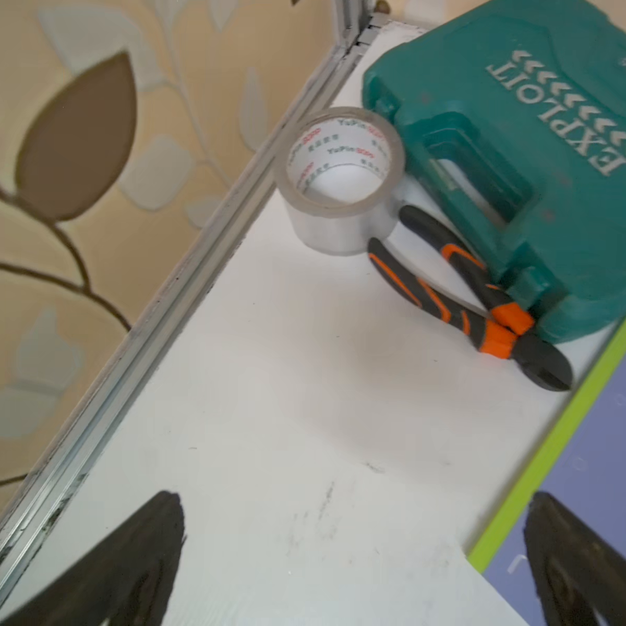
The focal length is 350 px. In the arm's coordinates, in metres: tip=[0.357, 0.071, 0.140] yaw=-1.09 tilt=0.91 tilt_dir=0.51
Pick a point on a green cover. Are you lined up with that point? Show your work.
Green cover: pixel (538, 468)
Spot straight below the gripper: (361, 497)
Gap right in the picture ≈ 0.104 m
Gap up in the picture ≈ 0.015 m
Picture right, in the arm's axes = (cos(yaw), sin(yaw)) = (cos(-1.09), sin(-1.09)) = (0.462, -0.887)
Picture up, in the arm's axes = (-sin(yaw), cos(yaw)) = (0.887, 0.462)
Move = gap right × picture right + gap up × picture up = 0.104 × (0.462, -0.887) + 0.015 × (0.887, 0.462) = (0.061, -0.085) m
Target = tip + move = (0.357, 0.071) + (0.061, -0.085) = (0.418, -0.014) m
Length of the move = √(0.061² + (-0.085)²) = 0.105 m
Lined up (within 0.02 m)? 0.105 ≥ 0.02, so no
